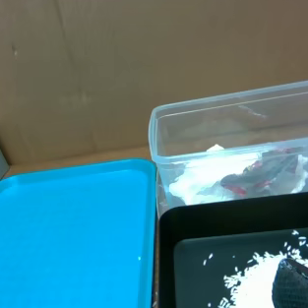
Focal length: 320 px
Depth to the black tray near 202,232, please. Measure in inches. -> about 14.6 inches
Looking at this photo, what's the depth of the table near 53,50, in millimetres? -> about 563 millimetres
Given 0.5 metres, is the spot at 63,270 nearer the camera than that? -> yes
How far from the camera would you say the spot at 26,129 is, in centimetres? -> about 63.2 centimetres
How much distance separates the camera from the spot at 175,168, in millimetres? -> about 345 millimetres
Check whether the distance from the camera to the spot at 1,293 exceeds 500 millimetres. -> no
